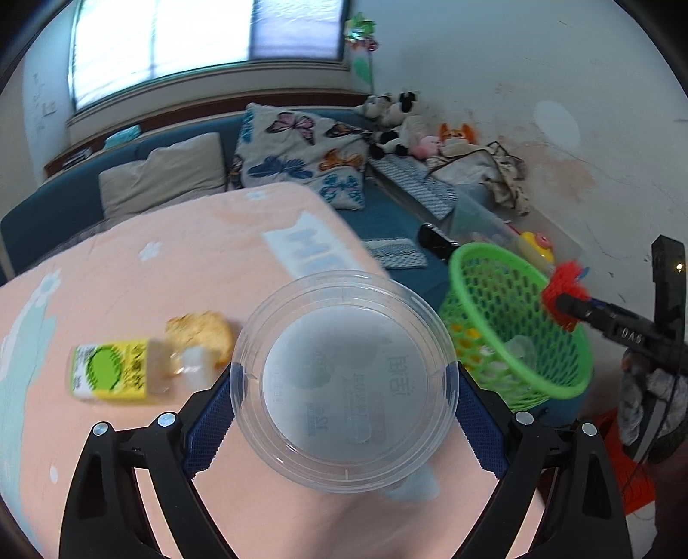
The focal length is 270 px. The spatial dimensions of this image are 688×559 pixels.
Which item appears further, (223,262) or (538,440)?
(223,262)

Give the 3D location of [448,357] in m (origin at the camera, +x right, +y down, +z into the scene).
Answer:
(0.042, 0.026, 0.098)

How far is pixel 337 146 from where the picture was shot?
3.362 ft

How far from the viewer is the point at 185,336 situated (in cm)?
20.4

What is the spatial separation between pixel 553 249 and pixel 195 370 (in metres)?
1.020

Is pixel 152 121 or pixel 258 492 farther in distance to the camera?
pixel 152 121

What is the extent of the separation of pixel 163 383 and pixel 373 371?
16.6cm

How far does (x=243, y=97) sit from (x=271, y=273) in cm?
128.2

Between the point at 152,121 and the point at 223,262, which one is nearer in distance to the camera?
the point at 223,262

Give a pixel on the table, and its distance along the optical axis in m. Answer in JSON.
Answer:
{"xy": [129, 279], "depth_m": 0.279}

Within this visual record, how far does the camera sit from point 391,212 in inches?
41.74

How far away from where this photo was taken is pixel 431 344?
10.2 centimetres

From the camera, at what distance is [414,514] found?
5.76 inches

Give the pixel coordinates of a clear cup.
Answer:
(344, 378)

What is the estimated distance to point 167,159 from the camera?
2.529 feet

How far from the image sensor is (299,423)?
93 millimetres

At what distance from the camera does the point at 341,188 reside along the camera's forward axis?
3.313 ft

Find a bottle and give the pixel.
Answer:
[112,372]

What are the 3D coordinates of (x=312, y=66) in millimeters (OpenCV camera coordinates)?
(-211, -1559, 1324)

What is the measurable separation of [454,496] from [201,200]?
1.826 feet
